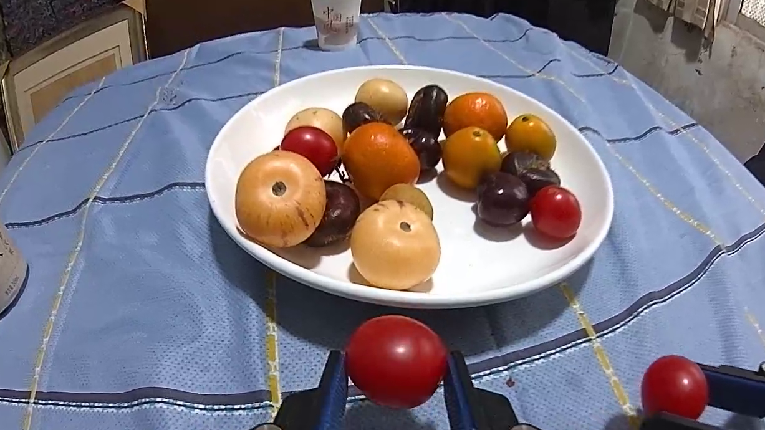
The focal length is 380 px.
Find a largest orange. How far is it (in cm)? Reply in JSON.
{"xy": [380, 160], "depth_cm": 19.7}
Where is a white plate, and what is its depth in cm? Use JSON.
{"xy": [487, 264], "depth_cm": 19.8}
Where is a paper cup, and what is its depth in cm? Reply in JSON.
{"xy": [335, 5], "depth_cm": 40.4}
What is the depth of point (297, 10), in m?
1.041
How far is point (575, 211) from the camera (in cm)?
19.3
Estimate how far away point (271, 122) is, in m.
0.260
